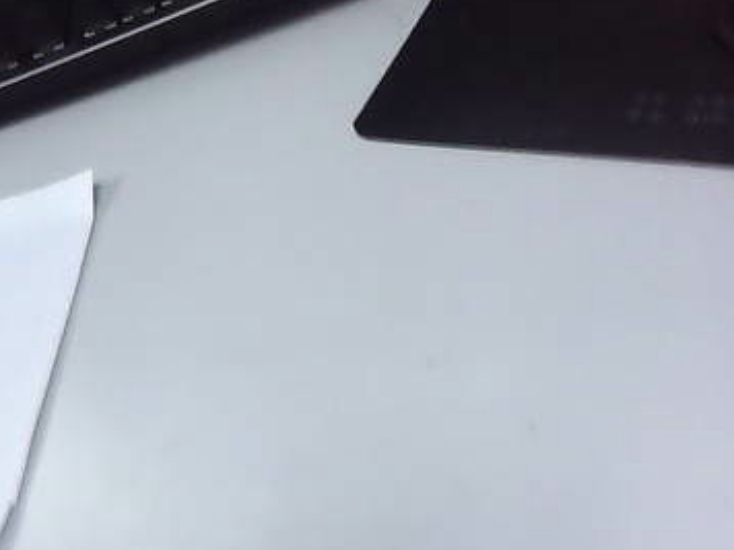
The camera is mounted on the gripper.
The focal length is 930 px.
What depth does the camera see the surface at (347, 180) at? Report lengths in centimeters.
approximately 33.0 centimeters
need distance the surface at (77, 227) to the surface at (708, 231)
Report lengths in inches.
approximately 8.8 inches
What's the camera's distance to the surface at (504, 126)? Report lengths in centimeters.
approximately 32.3 centimeters
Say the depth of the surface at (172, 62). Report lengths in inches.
approximately 16.3 inches
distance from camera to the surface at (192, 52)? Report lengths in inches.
approximately 16.4 inches
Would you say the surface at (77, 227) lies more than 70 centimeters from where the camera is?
no
